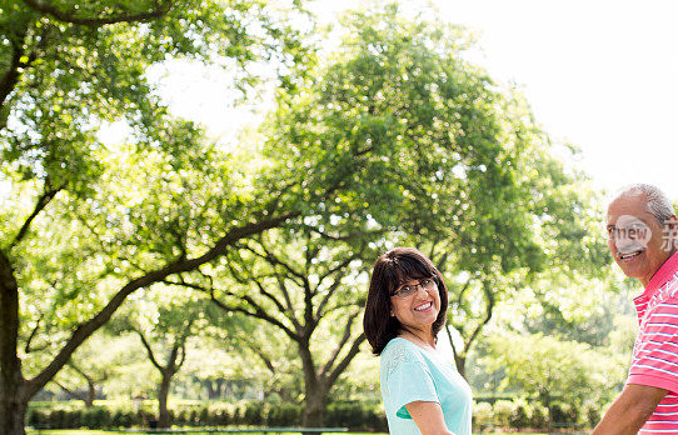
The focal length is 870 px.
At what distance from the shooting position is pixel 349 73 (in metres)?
21.7

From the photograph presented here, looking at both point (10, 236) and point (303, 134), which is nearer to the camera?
point (303, 134)

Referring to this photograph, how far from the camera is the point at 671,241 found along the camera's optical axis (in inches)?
124

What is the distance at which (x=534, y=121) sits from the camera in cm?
2720

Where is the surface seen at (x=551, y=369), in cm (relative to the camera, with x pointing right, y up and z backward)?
(925, -663, -3726)

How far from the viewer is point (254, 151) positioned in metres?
27.3

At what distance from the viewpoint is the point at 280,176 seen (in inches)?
920

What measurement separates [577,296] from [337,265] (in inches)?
439

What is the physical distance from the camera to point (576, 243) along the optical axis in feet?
95.5

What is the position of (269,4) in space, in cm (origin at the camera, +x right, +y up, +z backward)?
(-150, 463, -1904)

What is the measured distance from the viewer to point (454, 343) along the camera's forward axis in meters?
36.3

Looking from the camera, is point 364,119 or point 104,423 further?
point 104,423

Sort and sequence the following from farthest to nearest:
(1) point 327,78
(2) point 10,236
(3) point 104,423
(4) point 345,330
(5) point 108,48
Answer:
(3) point 104,423 → (4) point 345,330 → (2) point 10,236 → (1) point 327,78 → (5) point 108,48

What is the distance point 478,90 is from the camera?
21.6 m

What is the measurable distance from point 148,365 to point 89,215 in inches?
1286

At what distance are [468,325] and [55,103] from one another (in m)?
22.1

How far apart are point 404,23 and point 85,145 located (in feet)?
28.4

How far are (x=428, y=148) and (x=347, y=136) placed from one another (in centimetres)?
223

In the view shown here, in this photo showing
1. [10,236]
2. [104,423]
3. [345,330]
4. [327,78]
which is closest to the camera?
[327,78]

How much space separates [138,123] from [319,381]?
15039 mm

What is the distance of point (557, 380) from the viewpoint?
37.5 m

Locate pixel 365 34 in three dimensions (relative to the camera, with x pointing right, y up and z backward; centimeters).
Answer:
(70, 473, -2250)
